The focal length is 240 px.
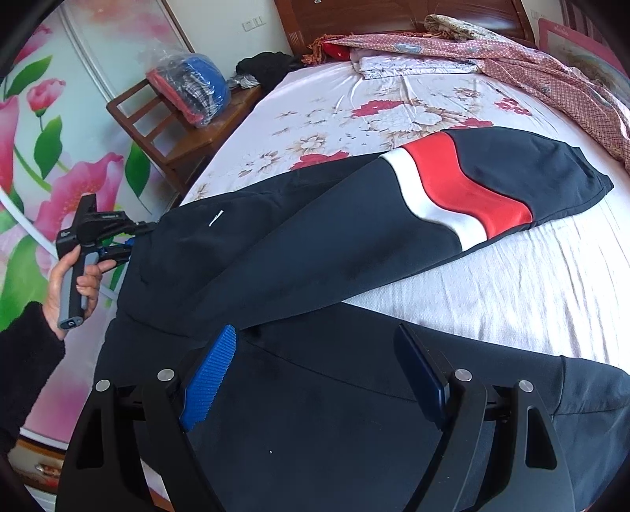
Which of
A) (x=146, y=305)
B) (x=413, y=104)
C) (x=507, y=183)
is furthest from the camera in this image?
(x=413, y=104)

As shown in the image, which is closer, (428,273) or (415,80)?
(428,273)

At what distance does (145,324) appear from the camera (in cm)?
25.1

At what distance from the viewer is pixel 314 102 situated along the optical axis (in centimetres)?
55.3

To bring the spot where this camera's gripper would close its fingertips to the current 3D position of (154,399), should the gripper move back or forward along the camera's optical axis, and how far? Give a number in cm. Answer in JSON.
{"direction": "back", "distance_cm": 7.4}

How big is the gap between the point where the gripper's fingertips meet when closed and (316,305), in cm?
8.3

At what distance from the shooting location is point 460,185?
0.236 meters

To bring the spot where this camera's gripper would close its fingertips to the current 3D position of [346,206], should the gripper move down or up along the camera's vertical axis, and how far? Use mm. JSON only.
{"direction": "up", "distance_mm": 90}

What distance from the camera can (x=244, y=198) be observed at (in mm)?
322

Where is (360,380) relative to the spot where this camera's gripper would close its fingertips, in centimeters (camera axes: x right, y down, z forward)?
(3.2, 5.1, 3.7)

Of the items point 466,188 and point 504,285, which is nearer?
point 504,285

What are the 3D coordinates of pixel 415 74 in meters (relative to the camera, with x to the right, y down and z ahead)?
(0.312, -0.592, 0.538)

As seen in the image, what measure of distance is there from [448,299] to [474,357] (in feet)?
0.204

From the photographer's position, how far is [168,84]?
726 millimetres

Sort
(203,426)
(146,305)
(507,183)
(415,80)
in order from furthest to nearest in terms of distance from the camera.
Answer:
(415,80) > (146,305) > (507,183) > (203,426)

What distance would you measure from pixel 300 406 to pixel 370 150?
0.354m

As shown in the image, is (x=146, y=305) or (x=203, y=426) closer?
(x=203, y=426)

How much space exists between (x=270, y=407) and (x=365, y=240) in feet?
0.563

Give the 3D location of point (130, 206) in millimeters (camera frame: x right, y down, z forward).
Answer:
(-989, -306, 1002)

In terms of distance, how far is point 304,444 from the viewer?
0.152m

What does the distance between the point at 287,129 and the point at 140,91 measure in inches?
38.46

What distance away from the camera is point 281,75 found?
0.970 meters

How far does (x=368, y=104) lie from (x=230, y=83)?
1.272m

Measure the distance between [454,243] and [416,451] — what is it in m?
0.183

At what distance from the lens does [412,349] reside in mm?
89

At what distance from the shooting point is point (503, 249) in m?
0.196

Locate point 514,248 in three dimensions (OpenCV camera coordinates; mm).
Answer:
(207, -16, 191)
